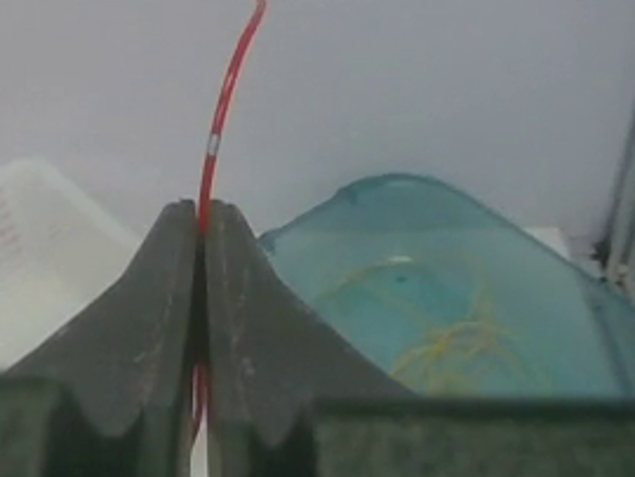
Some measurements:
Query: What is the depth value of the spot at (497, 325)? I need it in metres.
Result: Around 0.861 metres.
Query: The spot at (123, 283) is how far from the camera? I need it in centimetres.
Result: 10.7 centimetres or so.
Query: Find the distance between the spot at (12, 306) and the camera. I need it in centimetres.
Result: Roughly 87.1 centimetres.
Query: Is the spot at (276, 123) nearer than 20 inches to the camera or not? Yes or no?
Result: no
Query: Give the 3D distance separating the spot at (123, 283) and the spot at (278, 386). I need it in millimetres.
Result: They're about 34 millimetres apart.
